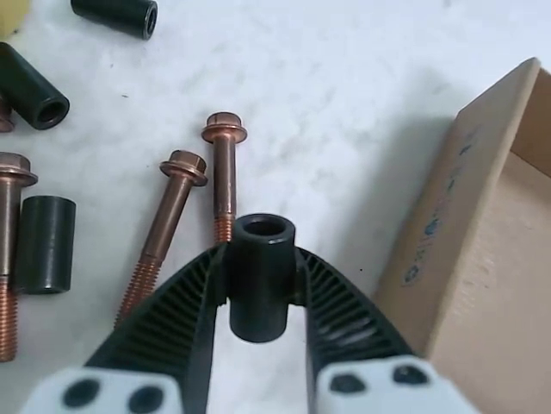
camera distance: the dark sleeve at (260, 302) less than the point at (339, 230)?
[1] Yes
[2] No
[1]
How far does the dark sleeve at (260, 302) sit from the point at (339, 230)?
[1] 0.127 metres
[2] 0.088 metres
[2]
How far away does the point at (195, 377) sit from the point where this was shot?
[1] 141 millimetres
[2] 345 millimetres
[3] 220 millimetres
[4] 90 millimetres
[4]
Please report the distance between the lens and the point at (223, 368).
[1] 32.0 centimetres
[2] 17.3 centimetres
[2]
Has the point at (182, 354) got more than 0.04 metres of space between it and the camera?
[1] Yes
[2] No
[1]
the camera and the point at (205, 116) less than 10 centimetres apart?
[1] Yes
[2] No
[2]
